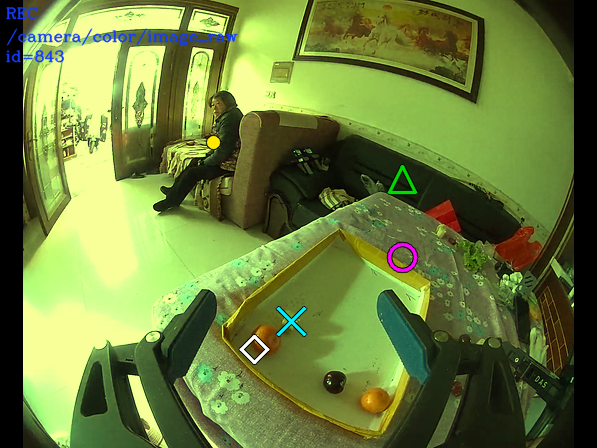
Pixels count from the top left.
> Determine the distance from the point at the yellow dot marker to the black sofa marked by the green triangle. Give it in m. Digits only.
1.971
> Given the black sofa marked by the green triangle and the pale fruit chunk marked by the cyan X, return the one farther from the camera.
black sofa
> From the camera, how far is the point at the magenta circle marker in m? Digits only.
0.453
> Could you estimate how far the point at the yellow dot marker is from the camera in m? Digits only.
2.110
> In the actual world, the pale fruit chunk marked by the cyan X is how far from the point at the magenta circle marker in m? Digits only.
0.328
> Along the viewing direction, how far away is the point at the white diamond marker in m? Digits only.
0.229
